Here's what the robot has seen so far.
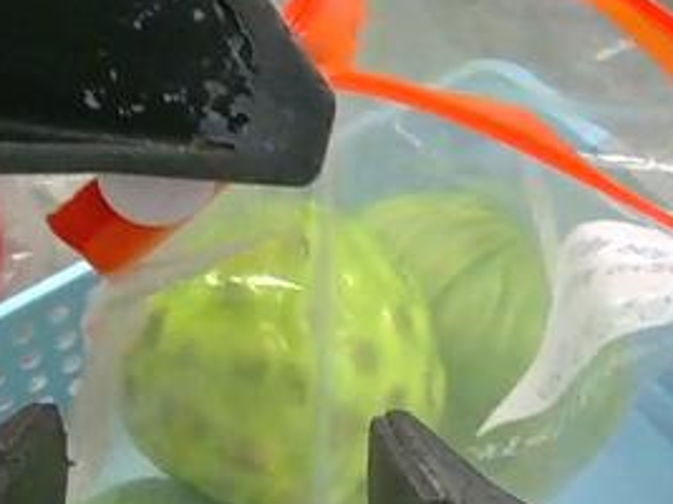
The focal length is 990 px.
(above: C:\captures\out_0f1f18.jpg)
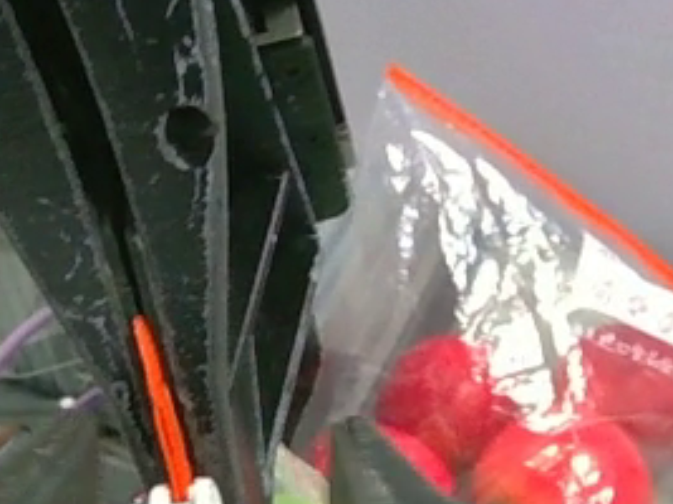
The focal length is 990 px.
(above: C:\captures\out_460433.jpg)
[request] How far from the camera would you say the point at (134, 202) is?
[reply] 14.8 cm
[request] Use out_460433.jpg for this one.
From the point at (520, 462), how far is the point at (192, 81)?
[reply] 33.9 cm
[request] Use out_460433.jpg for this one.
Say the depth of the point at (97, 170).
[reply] 15.3 cm
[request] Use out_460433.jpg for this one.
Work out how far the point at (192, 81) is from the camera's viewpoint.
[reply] 14.2 cm
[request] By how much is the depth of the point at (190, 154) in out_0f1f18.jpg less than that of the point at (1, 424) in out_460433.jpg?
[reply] 102.6 cm
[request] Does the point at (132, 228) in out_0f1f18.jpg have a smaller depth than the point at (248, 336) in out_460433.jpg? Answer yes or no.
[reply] yes
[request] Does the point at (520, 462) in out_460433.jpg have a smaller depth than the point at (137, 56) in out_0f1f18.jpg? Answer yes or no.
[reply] no
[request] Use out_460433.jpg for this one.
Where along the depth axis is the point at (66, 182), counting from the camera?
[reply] 14.8 cm
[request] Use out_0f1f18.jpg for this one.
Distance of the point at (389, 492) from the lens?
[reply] 13.4 cm
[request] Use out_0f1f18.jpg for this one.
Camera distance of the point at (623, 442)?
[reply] 41.4 cm
